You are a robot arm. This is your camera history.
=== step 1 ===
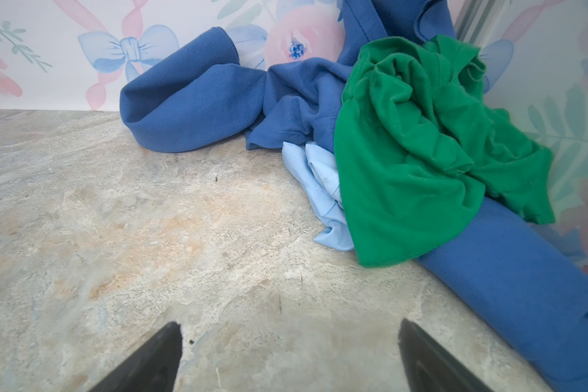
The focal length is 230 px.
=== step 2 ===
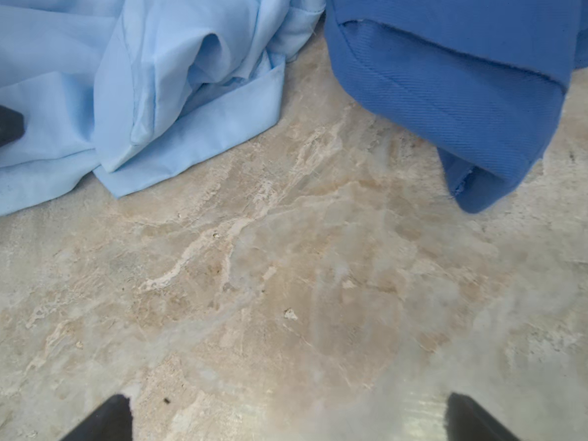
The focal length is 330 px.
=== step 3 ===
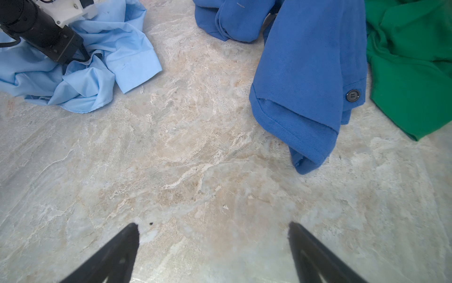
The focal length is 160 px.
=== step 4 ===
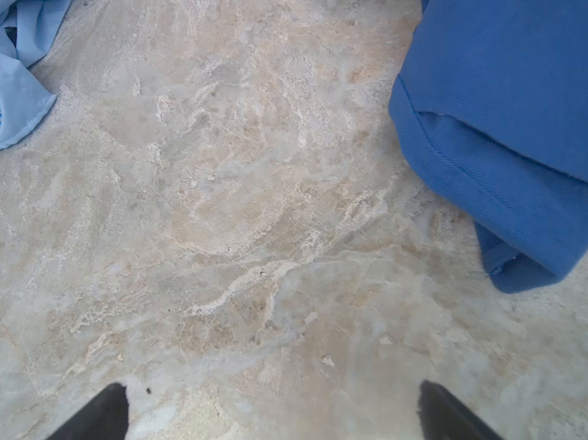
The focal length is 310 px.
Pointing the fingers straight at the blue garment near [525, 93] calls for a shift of 5.6 in to the right and 2.8 in up.
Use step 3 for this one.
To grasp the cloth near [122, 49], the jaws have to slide left.
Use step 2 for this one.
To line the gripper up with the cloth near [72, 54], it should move 6.8 in to the left and 3.1 in up.
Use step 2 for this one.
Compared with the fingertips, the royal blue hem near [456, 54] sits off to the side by 3.4 in to the right.
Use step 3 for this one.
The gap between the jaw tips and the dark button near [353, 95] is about 12.8 in.
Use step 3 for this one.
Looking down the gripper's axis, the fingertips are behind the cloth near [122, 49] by 14.1 in.
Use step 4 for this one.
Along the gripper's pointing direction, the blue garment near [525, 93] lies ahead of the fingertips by 5.0 in.
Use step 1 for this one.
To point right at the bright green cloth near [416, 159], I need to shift 4.3 in to the right and 1.1 in up.
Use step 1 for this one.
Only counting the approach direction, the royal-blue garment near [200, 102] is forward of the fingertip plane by 9.6 in.
